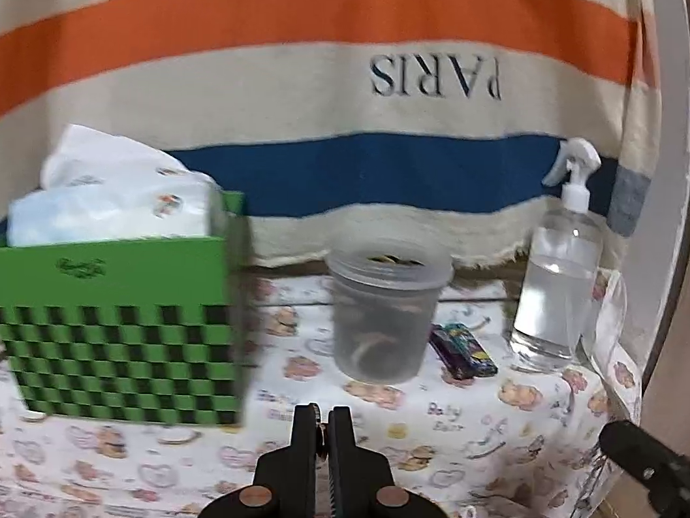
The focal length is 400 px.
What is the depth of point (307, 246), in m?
0.347
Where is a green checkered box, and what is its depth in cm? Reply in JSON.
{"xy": [120, 329], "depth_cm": 22.3}
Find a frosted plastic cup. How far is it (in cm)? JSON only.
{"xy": [388, 282], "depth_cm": 26.7}
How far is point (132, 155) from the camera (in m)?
0.257
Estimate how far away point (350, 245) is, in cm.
31.6
